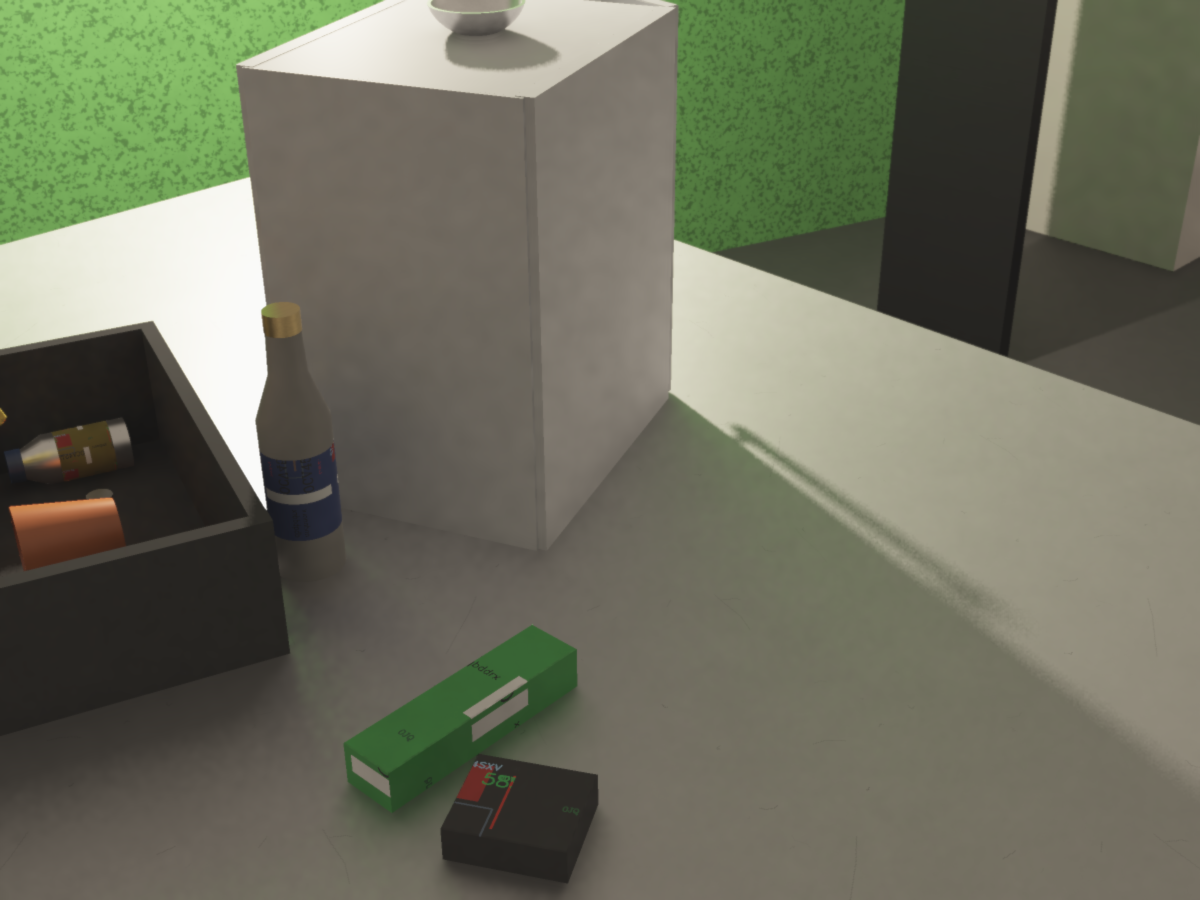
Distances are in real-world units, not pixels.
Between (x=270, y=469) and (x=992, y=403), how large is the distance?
28.81 inches

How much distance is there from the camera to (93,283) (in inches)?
70.49

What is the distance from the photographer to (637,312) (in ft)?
4.534

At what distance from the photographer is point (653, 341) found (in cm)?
144.1

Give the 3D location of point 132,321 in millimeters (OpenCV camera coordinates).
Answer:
(-529, -145, 1693)

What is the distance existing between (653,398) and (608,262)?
221 mm

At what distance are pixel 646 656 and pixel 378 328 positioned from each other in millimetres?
348

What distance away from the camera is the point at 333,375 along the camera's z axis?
1.270 meters

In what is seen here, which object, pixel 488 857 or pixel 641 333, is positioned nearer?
pixel 488 857

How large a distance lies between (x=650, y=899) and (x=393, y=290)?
0.531 m

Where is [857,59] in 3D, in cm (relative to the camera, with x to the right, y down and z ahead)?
(69.6, -105.5, 404.6)

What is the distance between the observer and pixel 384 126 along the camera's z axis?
44.82 inches

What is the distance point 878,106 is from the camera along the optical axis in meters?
4.148

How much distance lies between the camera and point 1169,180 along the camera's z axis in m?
3.873

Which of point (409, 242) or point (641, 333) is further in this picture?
point (641, 333)

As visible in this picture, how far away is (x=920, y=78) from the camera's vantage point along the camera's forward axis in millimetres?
3312

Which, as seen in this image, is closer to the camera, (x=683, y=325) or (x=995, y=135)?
(x=683, y=325)
